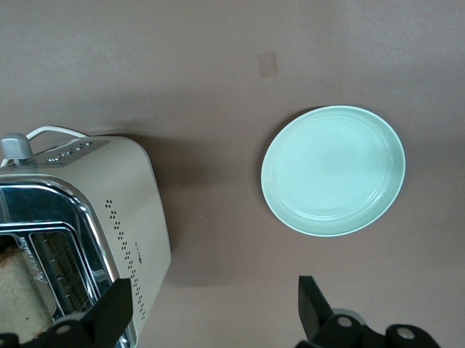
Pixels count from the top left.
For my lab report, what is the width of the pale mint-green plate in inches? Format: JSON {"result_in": 7.8}
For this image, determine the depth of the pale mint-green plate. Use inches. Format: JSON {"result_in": 16.1}
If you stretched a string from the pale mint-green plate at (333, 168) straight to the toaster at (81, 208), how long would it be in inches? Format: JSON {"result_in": 12.8}
